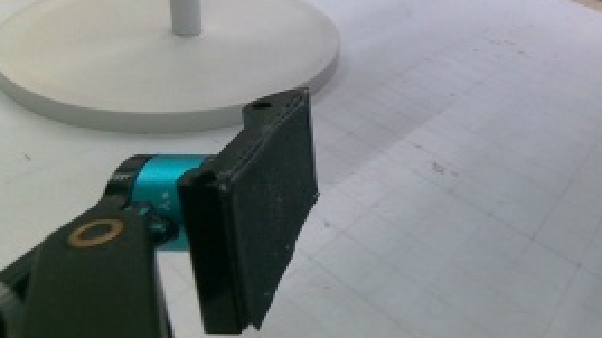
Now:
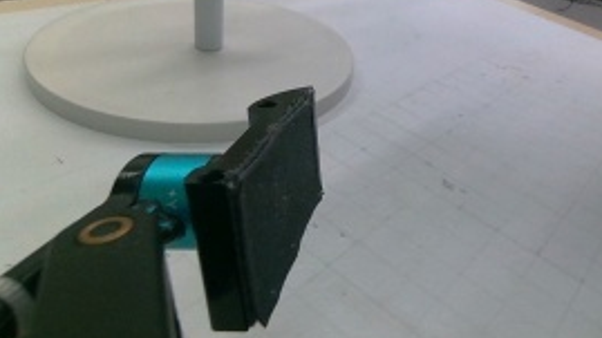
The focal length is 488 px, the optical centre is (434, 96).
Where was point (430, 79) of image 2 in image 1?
[421, 57]
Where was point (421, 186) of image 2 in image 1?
[410, 171]
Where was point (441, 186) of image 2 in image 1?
[432, 170]
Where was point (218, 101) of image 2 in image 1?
[196, 89]
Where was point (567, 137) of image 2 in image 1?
[564, 113]
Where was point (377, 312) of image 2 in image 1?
[362, 306]
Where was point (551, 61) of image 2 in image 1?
[547, 34]
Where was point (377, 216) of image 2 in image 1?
[363, 203]
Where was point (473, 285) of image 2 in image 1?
[464, 273]
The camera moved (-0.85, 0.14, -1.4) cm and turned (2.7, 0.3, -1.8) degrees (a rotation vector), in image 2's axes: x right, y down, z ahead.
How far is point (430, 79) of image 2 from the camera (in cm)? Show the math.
In image 1: (421, 57)
Lens distortion: small
Corrected for the turn = (421, 57) rotated by (-2.7, -0.3, 1.8) degrees = (419, 80)
Disparity in x = 419 - 430 = -11 px
Pixels from centre = 419 - 434 = -15 px
Depth = (focal length · move right - pixels from centre · move ahead) / disparity = (488 · (-0.85) - (-15) · (-1.4)) / (-11) = (-414.8 - 21) / (-11) = -435.8 / (-11) = 39.6 cm
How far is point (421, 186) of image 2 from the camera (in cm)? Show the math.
In image 1: (410, 171)
Lens distortion: small
Corrected for the turn = (410, 171) rotated by (-2.7, -0.3, 1.8) degrees = (404, 194)
Disparity in x = 404 - 421 = -17 px
Pixels from centre = 404 - 434 = -30 px
Depth = (focal length · move right - pixels from centre · move ahead) / disparity = (488 · (-0.85) - (-30) · (-1.4)) / (-17) = (-414.8 - 42) / (-17) = -456.8 / (-17) = 26.9 cm
